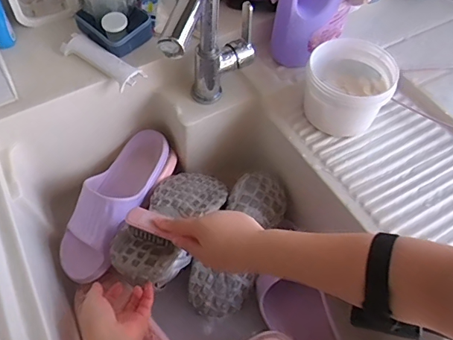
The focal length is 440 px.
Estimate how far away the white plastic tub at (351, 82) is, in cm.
66.5
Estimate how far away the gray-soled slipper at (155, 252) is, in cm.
67.8
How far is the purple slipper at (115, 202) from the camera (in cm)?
70.3
